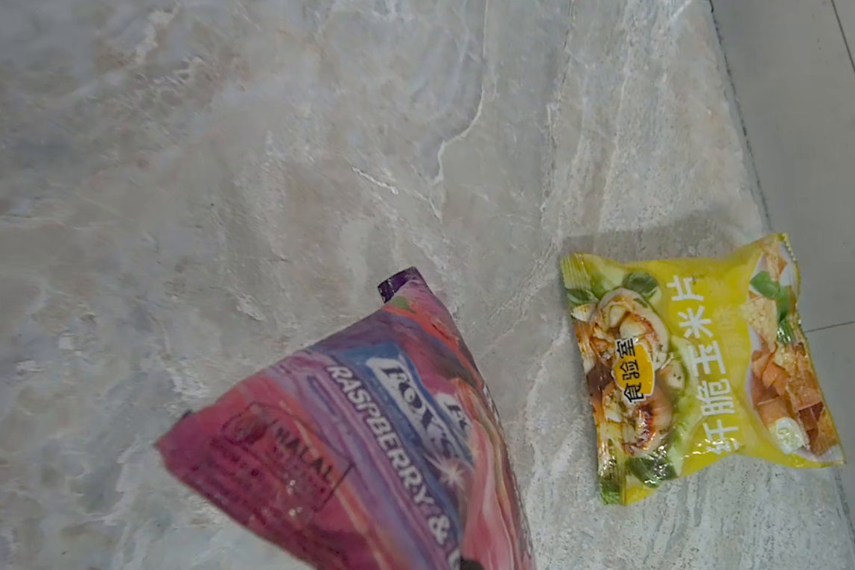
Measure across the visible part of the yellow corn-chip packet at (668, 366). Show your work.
Actual size: about 12.8 cm
Edges: (586, 381), (807, 341)
Apparent size = sqrt((807 - 586)^2 + (381 - 341)^2) = 225 px
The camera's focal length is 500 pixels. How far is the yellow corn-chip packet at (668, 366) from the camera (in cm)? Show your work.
Distance = focal length * actual size / apparent size = 500 * 12.8 / 225 = 28.4 cm
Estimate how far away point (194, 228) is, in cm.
24.0
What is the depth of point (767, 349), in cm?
27.3
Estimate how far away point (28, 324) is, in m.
0.211
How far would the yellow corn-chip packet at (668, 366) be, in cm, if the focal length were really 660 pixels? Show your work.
Distance = focal length * actual size / apparent size = 660 * 12.8 / 225 = 37.5 cm
